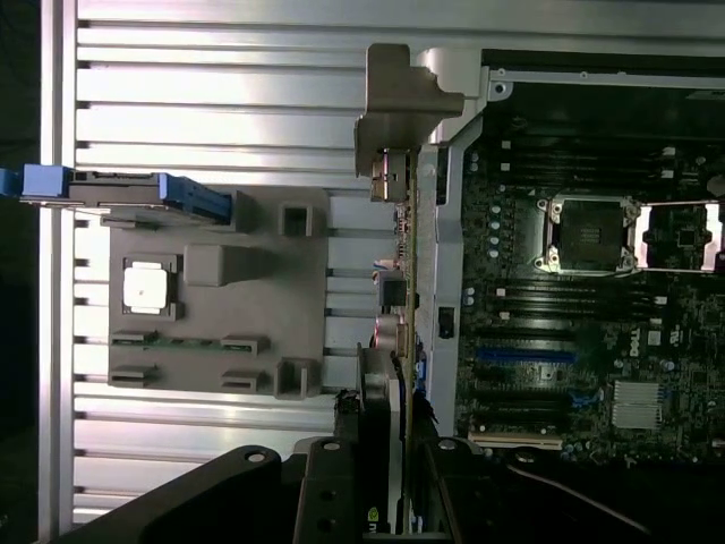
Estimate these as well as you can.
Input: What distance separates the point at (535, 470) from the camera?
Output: It's about 9.6 centimeters away.
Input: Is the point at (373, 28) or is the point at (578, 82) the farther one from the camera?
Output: The point at (373, 28) is farther.
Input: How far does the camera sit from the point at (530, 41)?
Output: About 42.6 centimeters from the camera.
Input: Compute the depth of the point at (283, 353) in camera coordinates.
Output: Maybe 44.6 centimeters.
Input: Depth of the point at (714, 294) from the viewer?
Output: 41.8 centimeters.
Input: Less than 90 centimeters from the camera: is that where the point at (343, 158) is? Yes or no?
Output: Yes.
